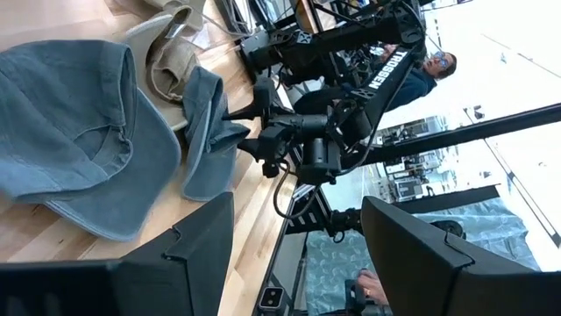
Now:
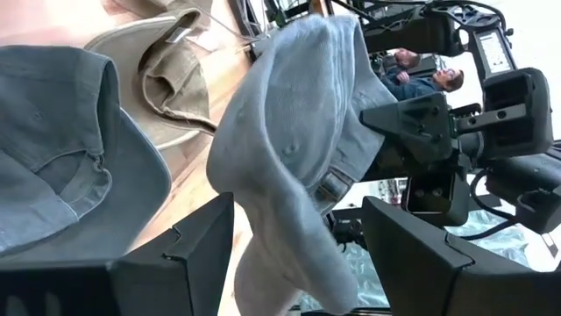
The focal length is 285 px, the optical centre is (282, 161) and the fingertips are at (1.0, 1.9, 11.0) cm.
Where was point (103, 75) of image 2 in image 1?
[122, 59]
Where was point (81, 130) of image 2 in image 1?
[107, 106]
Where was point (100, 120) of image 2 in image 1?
[122, 97]
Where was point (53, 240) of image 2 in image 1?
[91, 193]
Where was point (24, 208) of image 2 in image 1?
[67, 167]
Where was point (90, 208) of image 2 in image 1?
[117, 171]
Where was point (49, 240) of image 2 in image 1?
[89, 192]
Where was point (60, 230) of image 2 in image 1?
[96, 184]
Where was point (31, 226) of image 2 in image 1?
[76, 179]
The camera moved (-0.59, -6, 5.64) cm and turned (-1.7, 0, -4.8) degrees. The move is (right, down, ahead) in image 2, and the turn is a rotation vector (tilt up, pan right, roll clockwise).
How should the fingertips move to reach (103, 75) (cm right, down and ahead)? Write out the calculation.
Match in image 1: (122, 59)
Lens distortion: small
With the camera's turn undone = (122, 59) rotated by (1.7, 0, 4.8) degrees = (130, 36)
Shift in y = 36 - 75 = -39 px
Pixels from centre = 36 - 161 = -125 px
Depth = (focal length * move down - pixels from centre * move ahead) / shift = (285 * (-6) - (-125) * 5.64) / (-39) = (-1710 - (-705)) / (-39) = -1005 / (-39) = 25.8 cm
Right of the camera ≈ -16.4 cm
Down from the camera ≈ -7.9 cm
Offset = (right, down, depth) - fingertips = (-16.4, -7.9, 25.8) - (1.0, 1.9, 11.0) = (-17.4, -9.8, 14.8) cm
Between the fingers? no
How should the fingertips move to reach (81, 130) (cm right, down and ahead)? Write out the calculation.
Match in image 1: (107, 106)
Lens distortion: small
With the camera's turn undone = (107, 106) rotated by (1.7, 0, 4.8) degrees = (111, 83)
Shift in y = 83 - 130 = -47 px
Pixels from centre = 83 - 161 = -78 px
Depth = (focal length * move down - pixels from centre * move ahead) / shift = (285 * (-6) - (-78) * 5.64) / (-47) = (-1710 - (-439.92)) / (-47) = -1270.08 / (-47) = 27.0 cm
Right of the camera ≈ -19.3 cm
Down from the camera ≈ -2.9 cm
Offset = (right, down, depth) - fingertips = (-19.3, -2.9, 27.0) - (1.0, 1.9, 11.0) = (-20.3, -4.8, 16.0) cm
Between the fingers? no
